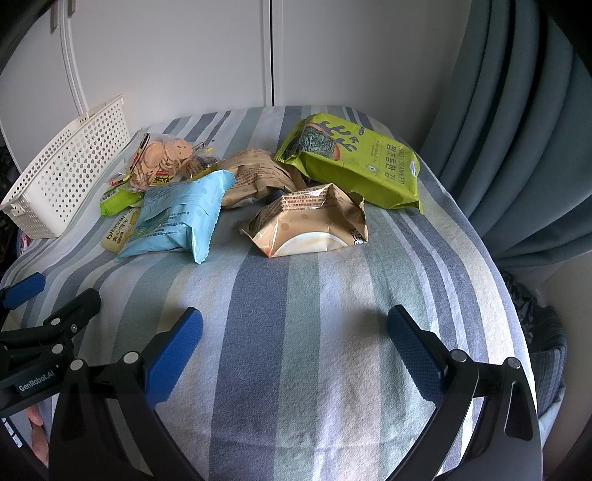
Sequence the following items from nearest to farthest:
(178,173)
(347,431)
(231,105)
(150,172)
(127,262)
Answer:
(347,431) → (127,262) → (150,172) → (178,173) → (231,105)

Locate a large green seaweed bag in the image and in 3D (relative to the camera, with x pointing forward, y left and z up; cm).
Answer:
(355,163), at (19.2, -5.5, 7.3)

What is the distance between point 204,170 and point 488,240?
21.14 inches

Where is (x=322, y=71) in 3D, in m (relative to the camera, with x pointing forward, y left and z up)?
(0.327, -0.050, 0.319)

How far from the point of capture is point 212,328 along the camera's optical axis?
0.11m

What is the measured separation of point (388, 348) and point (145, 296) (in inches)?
5.95

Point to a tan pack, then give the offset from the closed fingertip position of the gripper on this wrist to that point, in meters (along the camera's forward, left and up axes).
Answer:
(307,224), offset (0.029, -0.007, 0.050)

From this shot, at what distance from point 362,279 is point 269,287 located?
0.06m

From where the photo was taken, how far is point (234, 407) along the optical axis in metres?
0.09

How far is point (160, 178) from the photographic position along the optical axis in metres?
0.19

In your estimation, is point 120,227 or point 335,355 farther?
point 120,227

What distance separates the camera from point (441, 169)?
37.1cm

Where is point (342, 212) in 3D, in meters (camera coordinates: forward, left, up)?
(0.155, -0.033, 0.022)

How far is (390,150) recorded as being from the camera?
21.5cm

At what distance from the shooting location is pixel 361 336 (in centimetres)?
11.0

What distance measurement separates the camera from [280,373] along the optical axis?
9.9 centimetres

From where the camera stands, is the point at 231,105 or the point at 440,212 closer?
the point at 440,212

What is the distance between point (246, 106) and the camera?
1.237ft

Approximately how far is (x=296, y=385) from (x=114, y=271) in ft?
0.53
